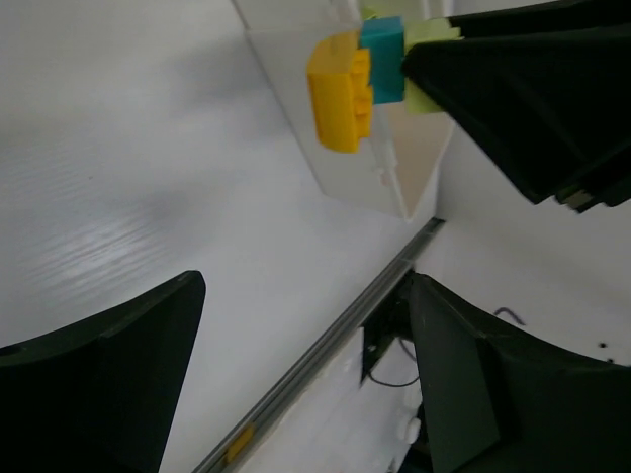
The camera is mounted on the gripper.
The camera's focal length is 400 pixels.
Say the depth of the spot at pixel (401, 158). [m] Around 0.419 metres
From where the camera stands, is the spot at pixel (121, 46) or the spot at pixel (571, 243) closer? The spot at pixel (121, 46)
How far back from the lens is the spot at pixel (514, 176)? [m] Around 0.164 metres
